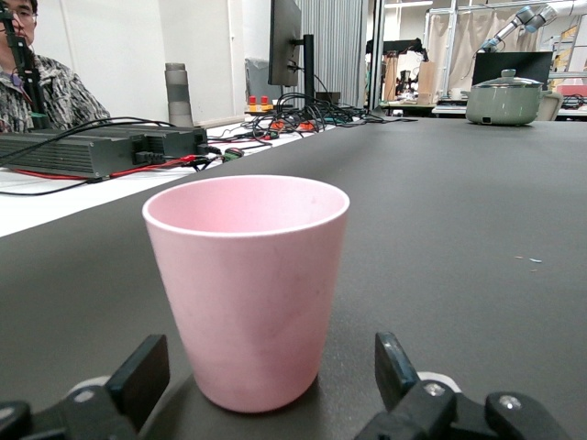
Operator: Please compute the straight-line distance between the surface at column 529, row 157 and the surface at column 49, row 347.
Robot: I'd say 805 mm.
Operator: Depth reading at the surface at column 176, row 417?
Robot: Roughly 141 mm.
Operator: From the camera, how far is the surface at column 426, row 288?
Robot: 232 mm from the camera.
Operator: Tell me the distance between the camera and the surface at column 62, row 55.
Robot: 2040 mm from the camera.
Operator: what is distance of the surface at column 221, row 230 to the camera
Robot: Roughly 163 mm.
